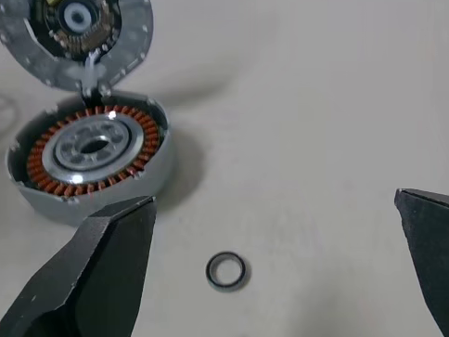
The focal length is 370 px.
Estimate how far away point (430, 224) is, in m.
0.088
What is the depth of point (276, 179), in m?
0.222
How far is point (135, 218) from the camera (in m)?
0.089
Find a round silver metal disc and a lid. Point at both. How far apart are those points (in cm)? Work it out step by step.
Round silver metal disc: pixel (96, 146), depth ~ 22.0 cm
Lid: pixel (72, 7), depth ~ 22.3 cm
Offset across the image ~ 8.7 cm
Depth offset = 22.3 - 22.0 = 0.3 cm
Distance = sqrt(offset across the image**2 + depth offset**2) = sqrt(8.7**2 + 0.3**2) = 8.7 cm
